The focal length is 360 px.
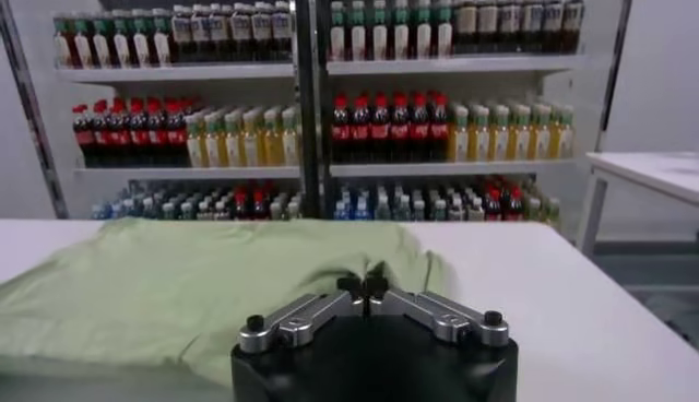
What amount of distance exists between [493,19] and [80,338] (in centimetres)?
133.5

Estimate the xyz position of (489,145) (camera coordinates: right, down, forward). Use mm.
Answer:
(482, -210, 1277)

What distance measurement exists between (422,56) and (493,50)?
243mm

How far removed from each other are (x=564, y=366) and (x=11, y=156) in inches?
103.04

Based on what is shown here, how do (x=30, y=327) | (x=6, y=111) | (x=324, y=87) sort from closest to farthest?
(x=30, y=327), (x=324, y=87), (x=6, y=111)

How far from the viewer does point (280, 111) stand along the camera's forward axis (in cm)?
134.1

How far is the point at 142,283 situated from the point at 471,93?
143.7 centimetres

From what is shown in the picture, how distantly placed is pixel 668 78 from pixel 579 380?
2075mm

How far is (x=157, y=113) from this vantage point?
1.32 m

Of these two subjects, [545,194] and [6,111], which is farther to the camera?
[6,111]

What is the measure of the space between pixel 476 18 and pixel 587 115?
492mm

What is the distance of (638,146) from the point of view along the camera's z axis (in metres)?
1.82

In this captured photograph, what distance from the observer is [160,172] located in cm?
132.0

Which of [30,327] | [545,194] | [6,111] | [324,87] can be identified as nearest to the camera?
[30,327]

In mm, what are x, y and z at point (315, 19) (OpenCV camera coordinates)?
(-118, -570, 1105)

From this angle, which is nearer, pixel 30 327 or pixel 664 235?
pixel 30 327

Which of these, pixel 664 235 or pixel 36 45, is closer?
pixel 36 45

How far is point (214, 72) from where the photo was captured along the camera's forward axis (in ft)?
4.08

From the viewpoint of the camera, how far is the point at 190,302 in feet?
1.36

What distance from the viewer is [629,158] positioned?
103.5 cm

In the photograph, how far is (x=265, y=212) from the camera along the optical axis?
1381 millimetres

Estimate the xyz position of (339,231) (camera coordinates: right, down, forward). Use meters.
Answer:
(-0.024, 0.042, 0.590)

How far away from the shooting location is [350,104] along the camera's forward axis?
138.2cm
